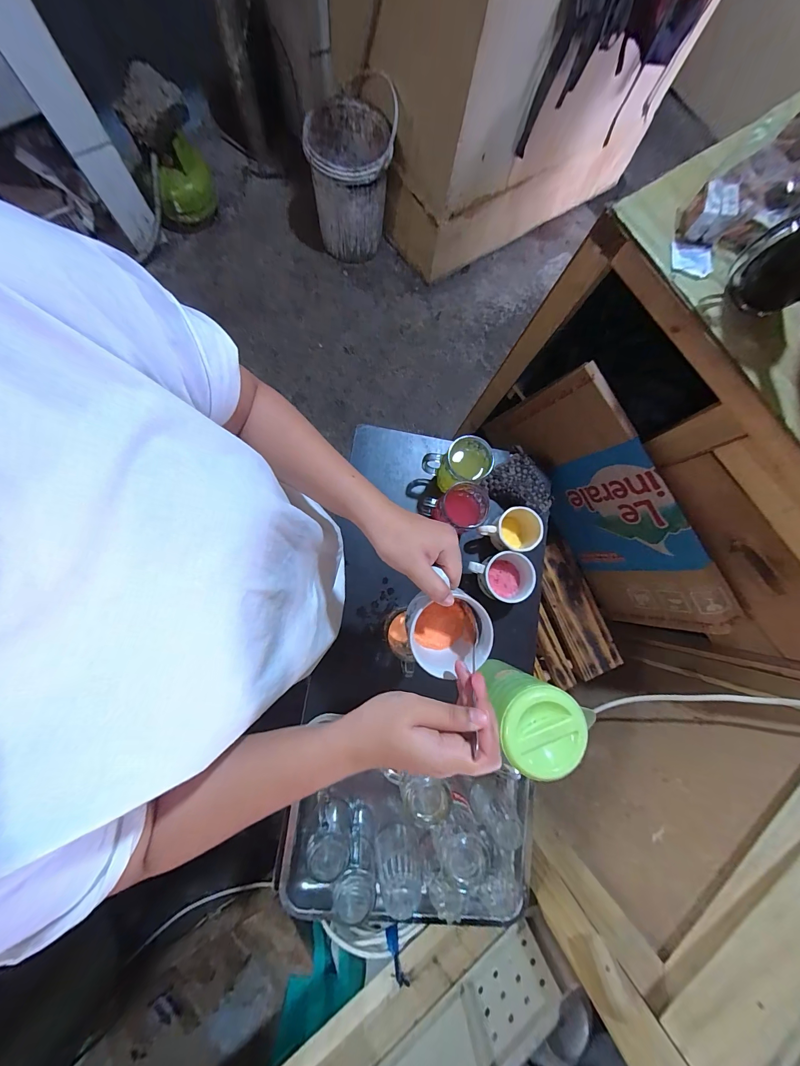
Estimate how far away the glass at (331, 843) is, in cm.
54.8
